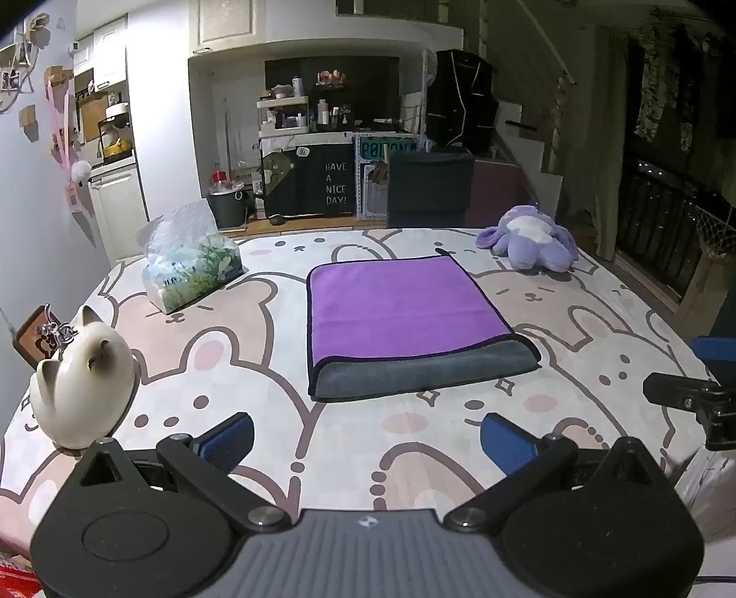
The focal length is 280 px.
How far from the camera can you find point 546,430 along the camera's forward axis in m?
0.211

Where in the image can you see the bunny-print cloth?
(322, 433)
